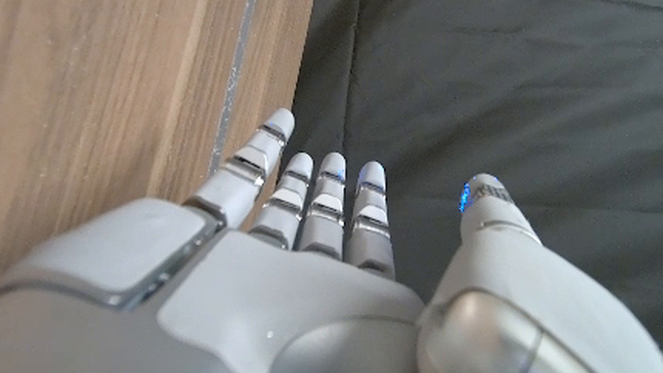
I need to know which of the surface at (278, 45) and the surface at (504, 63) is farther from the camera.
the surface at (504, 63)
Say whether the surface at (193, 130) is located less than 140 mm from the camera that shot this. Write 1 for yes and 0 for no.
0
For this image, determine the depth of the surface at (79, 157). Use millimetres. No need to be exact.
roughly 157 mm
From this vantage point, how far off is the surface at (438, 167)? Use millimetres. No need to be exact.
roughly 584 mm
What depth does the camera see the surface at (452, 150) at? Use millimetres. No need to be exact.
roughly 585 mm
